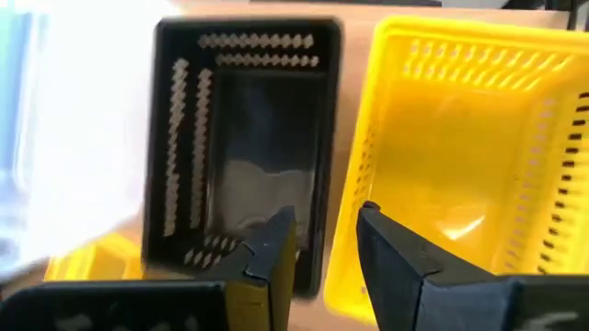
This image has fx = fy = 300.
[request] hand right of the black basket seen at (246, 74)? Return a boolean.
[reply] True
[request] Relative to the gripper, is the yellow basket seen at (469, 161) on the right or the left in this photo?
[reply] Right.
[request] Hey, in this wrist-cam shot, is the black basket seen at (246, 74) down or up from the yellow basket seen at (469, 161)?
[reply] Up.
